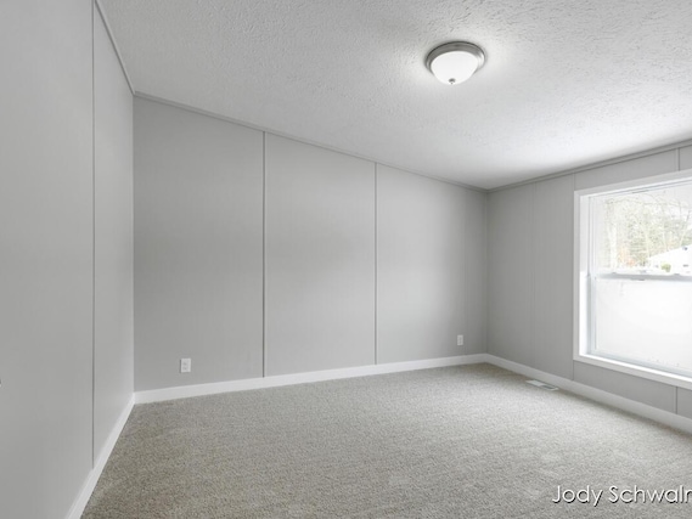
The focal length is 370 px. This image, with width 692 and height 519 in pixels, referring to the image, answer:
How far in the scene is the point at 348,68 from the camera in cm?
256

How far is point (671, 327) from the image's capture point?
3.28 m

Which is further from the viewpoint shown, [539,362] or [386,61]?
[539,362]

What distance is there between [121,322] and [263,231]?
1555mm

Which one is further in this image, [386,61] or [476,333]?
[476,333]

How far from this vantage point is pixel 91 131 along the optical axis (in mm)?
2074

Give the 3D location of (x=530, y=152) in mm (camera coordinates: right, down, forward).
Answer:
(1744, -1013, 3622)

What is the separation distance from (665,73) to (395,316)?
3174mm

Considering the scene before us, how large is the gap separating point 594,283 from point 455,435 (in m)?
2.27

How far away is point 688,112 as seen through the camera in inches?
104

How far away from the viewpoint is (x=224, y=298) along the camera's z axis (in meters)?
3.65

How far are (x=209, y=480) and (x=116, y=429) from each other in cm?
96

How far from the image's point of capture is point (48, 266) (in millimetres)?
1462

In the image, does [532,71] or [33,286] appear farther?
[532,71]

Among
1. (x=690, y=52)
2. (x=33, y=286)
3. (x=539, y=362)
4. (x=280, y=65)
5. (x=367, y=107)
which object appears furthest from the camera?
(x=539, y=362)

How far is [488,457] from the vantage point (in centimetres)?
253

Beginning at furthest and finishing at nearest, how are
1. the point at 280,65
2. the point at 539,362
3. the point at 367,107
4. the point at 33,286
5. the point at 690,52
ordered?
the point at 539,362 → the point at 367,107 → the point at 280,65 → the point at 690,52 → the point at 33,286

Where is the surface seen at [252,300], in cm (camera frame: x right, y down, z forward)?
(-95, 42, 377)

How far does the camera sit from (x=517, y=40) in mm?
2091

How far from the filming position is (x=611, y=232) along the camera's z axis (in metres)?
3.77

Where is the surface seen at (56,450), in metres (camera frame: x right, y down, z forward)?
(-1.23, 0.81, 1.55)

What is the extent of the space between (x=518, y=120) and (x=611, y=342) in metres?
2.38

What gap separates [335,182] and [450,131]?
54.0 inches
